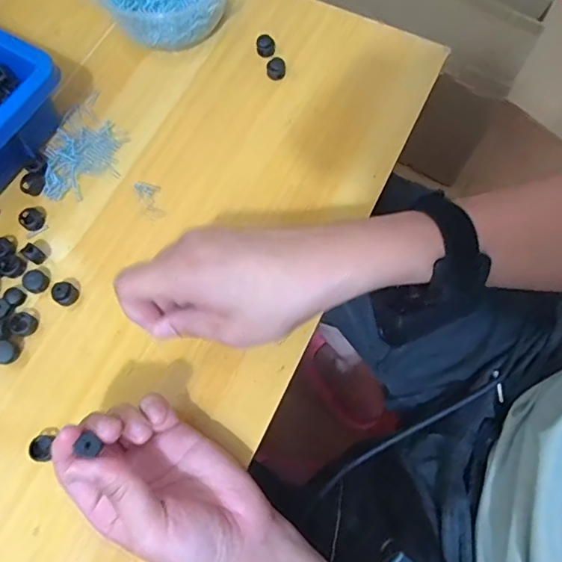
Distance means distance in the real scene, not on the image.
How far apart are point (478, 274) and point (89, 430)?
240 mm

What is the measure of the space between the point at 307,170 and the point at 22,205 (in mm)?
234

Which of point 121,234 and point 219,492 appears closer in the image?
point 219,492

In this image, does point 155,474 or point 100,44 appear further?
point 100,44

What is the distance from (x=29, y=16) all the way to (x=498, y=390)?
0.545 metres

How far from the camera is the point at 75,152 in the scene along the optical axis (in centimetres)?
42.7

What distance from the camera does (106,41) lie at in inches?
18.82

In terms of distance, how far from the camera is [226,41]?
471 mm

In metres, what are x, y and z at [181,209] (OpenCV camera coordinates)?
(-0.081, -0.058, 0.408)

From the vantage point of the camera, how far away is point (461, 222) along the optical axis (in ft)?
0.977

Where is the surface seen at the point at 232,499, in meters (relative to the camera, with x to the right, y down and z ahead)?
(-0.029, 0.130, 0.299)

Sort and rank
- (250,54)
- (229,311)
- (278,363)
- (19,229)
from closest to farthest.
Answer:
(229,311)
(278,363)
(19,229)
(250,54)

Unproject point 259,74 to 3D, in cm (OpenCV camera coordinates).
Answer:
(-1.9, -18.9, 46.0)

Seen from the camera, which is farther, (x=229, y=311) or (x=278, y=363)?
(x=278, y=363)

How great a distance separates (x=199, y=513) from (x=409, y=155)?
2.721 feet

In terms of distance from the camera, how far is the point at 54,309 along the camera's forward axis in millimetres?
383

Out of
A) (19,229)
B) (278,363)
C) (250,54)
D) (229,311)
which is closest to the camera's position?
(229,311)

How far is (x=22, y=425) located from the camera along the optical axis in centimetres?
35.2

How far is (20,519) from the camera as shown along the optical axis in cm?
33.1

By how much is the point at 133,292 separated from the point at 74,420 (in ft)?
0.395

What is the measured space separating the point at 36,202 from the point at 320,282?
0.862ft

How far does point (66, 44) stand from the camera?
0.476 metres

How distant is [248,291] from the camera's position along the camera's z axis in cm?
28.0
